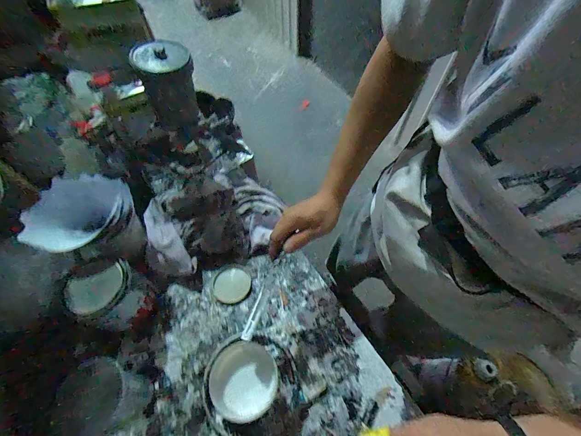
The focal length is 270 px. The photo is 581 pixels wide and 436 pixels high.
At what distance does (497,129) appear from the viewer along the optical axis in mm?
217

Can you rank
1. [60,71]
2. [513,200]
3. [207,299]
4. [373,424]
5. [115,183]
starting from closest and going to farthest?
[513,200] < [373,424] < [115,183] < [207,299] < [60,71]

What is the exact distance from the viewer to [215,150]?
2.289 ft

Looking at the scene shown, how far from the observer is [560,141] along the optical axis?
189mm

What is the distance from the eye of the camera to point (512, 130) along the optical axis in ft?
0.686

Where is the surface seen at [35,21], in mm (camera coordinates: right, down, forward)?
(-587, -451, 624)

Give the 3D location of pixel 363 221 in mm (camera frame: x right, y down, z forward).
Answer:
(152, 7, 565)

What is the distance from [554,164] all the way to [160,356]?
596mm

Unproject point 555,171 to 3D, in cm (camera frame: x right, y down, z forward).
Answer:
(19.0, -3.4, 19.6)

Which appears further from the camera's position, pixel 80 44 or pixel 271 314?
pixel 80 44

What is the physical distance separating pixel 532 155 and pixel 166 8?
34.38 inches

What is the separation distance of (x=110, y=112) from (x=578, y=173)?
0.828 meters

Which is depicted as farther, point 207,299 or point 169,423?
point 207,299

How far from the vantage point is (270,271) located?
0.589 meters

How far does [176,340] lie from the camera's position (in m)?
0.512

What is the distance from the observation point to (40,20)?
619 mm

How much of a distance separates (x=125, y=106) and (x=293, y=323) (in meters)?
0.639

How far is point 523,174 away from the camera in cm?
21.3

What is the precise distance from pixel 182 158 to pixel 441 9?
58.0cm

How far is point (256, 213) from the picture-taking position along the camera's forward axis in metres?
0.629

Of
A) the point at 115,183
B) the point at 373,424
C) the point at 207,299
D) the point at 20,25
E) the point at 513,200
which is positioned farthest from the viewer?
the point at 20,25

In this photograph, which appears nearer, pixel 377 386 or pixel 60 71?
pixel 377 386

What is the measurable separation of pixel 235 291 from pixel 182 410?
0.213m
